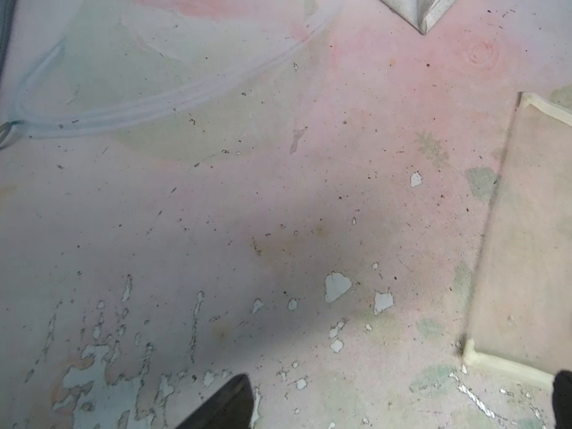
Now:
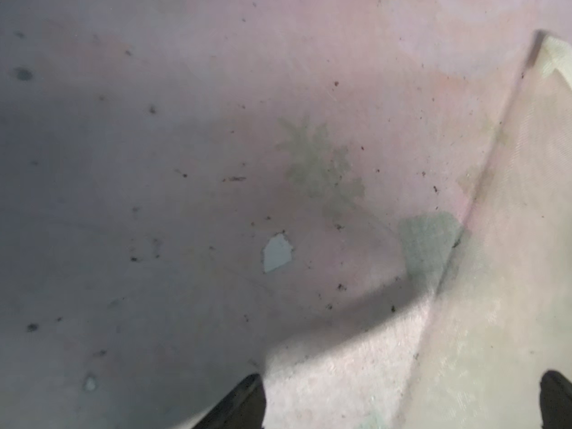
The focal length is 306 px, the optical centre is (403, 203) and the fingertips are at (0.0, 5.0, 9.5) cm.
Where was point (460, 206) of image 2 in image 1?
[494, 165]
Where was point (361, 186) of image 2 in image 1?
[447, 155]
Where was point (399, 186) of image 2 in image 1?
[463, 155]
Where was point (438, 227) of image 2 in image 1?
[484, 173]
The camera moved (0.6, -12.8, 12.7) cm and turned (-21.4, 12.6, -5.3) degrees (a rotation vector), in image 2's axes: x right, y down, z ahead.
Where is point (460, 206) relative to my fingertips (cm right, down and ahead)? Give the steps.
Same point in image 1: (494, 165)
Lens distortion: small
Corrected for the turn = (494, 165) rotated by (21.4, -12.6, 5.3) degrees = (439, 48)
Parallax in y = 48 - 206 = -158 px
Pixels from centre = 48 - 203 = -155 px
Depth = (focal length * move down - pixels from centre * move ahead) / parallax = (306 * (-12.8) - (-155) * 12.7) / (-158) = (-3916.8 - (-1968.5)) / (-158) = -1948.3 / (-158) = 12.3 cm
Right of the camera = (x - centre x) * depth / focal length = (460 - 403) * 12.3 / 306 = 2.3 cm
Down from the camera = (y - centre y) * depth / focal length = (206 - 203) * 12.3 / 306 = 0.1 cm
From the fingertips = (right, down, depth) - fingertips = (2.3, 0.1, 12.3) - (0.0, 5.0, 9.5) = (2.3, -4.9, 2.8) cm
Between the fingers? no
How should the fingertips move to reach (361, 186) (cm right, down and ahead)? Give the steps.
Same point in image 1: (447, 155)
Lens distortion: small
Corrected for the turn = (447, 155) rotated by (21.4, -12.6, 5.3) degrees = (391, 27)
Parallax in y = 27 - 186 = -159 px
Pixels from centre = 27 - 203 = -176 px
Depth = (focal length * move down - pixels from centre * move ahead) / parallax = (306 * (-12.8) - (-176) * 12.7) / (-159) = (-3916.8 - (-2235.2)) / (-159) = -1681.6 / (-159) = 10.6 cm
Right of the camera = (x - centre x) * depth / focal length = (361 - 403) * 10.6 / 306 = -1.5 cm
Down from the camera = (y - centre y) * depth / focal length = (186 - 203) * 10.6 / 306 = -0.6 cm
From the fingertips = (right, down, depth) - fingertips = (-1.5, -0.6, 10.6) - (0.0, 5.0, 9.5) = (-1.5, -5.6, 1.1) cm
Between the fingers? no
